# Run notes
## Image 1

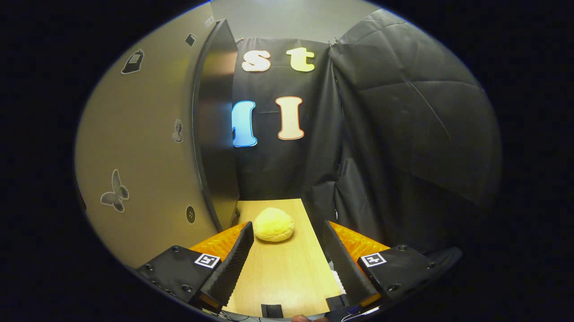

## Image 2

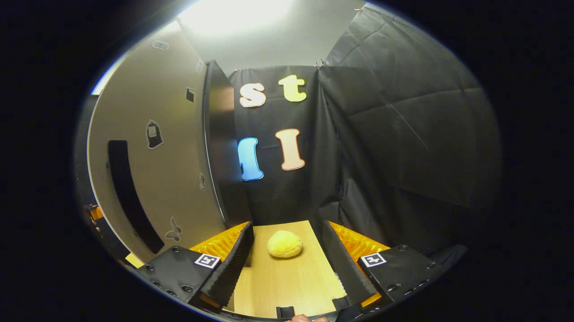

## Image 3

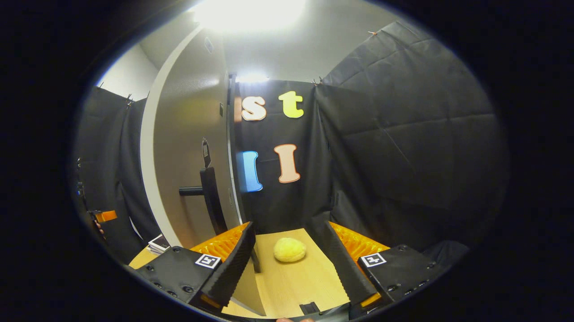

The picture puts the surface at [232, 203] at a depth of 334 mm.
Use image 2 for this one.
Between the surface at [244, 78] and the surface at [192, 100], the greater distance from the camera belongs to the surface at [244, 78].
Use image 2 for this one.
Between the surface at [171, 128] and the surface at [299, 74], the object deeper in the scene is the surface at [299, 74].
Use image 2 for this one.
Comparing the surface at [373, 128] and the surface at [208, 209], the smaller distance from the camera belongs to the surface at [208, 209].
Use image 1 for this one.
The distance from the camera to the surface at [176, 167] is 186 mm.
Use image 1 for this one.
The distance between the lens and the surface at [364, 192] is 579 mm.
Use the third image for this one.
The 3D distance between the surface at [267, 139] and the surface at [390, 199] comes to 755 mm.
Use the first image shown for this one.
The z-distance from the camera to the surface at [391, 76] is 302 mm.
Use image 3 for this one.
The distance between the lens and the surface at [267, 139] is 843 mm.
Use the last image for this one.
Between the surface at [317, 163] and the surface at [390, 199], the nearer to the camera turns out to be the surface at [390, 199].
